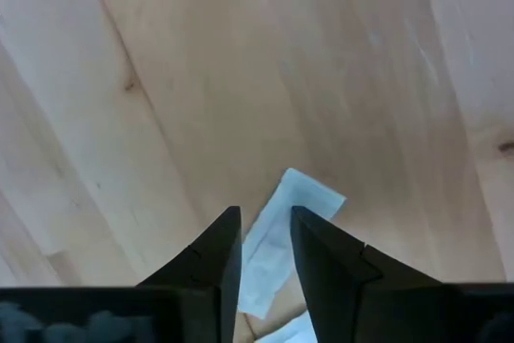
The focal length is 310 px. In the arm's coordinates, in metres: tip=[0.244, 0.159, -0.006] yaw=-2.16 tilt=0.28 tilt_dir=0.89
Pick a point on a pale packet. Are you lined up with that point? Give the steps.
Pale packet: at (276, 241)
Spot straight below the gripper: (274, 223)
Gap right in the image ≈ 0.000 m
Gap up in the image ≈ -0.007 m
Image right, in the arm's axes = (cos(yaw), sin(yaw)) = (cos(-2.16), sin(-2.16)) = (-0.556, -0.831)
Image up, in the arm's axes = (-sin(yaw), cos(yaw)) = (0.831, -0.556)
Move = gap right × image right + gap up × image up = 0.000 × (-0.556, -0.831) + (-0.007) × (0.831, -0.556) = (-0.006, 0.004) m
Target = tip + move = (0.244, 0.159) + (-0.006, 0.004) = (0.238, 0.163) m
Distance to move = √((-0.006)² + 0.004²) = 0.007 m
Lined up (within 0.02 m)? 0.007 < 0.02, so yes
